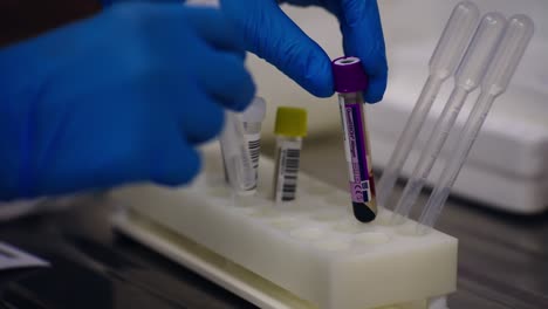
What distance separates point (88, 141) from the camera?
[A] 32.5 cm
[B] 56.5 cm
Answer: [B] 56.5 cm
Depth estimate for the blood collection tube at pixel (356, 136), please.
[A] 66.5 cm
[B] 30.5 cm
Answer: [A] 66.5 cm
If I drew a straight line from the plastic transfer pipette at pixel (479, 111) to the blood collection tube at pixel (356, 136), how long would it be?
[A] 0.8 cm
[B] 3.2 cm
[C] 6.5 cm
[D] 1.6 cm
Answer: [C] 6.5 cm
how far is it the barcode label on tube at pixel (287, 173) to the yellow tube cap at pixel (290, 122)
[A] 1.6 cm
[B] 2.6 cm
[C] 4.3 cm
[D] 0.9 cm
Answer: [B] 2.6 cm
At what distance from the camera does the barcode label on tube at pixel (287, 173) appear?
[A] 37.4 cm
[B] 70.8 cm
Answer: [B] 70.8 cm
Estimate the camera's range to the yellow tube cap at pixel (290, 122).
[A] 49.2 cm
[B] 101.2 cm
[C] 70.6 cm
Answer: [C] 70.6 cm
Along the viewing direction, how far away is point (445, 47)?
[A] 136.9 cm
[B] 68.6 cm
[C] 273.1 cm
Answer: [B] 68.6 cm
